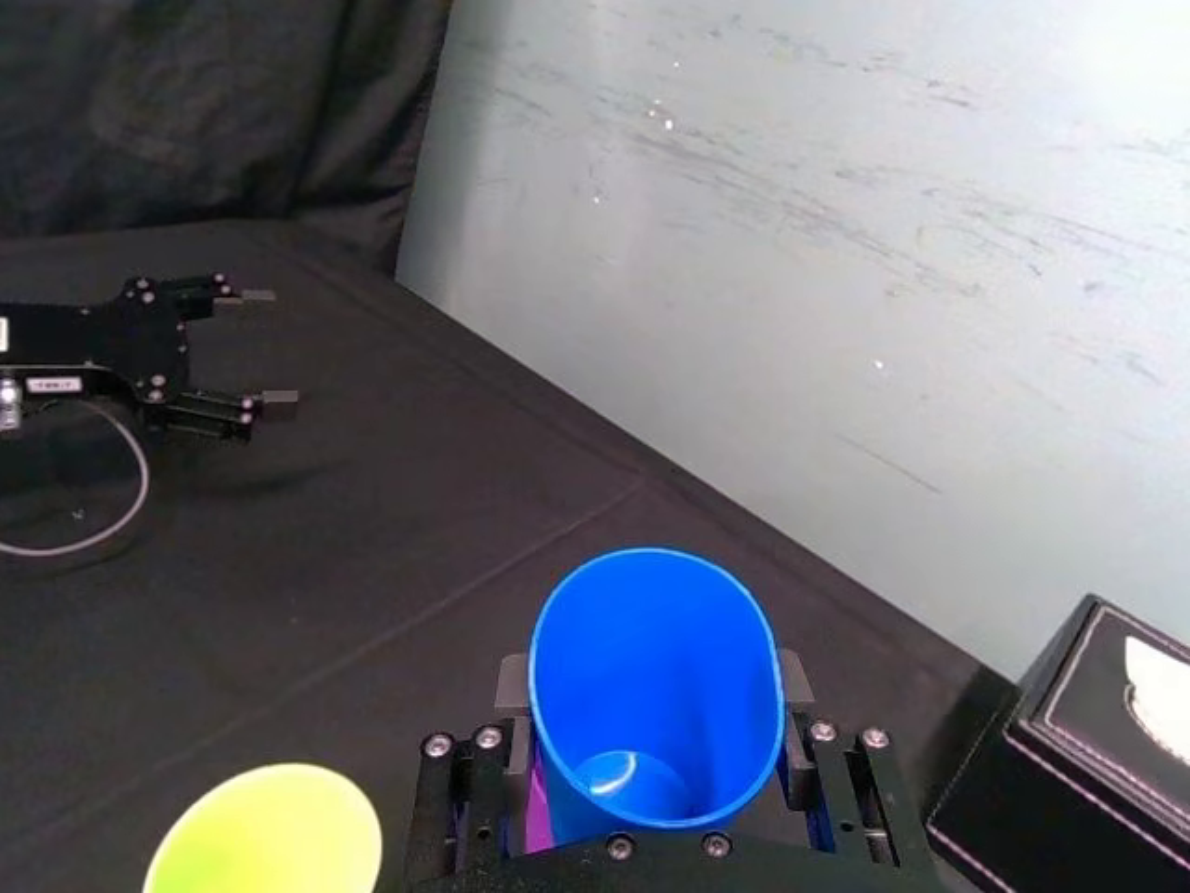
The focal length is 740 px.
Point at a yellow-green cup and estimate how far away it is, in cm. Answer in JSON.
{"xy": [290, 826], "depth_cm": 24.3}
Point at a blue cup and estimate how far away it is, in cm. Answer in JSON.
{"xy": [655, 670], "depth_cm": 19.3}
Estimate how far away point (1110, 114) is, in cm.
53.7
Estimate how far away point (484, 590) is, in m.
0.434
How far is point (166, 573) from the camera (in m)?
0.398
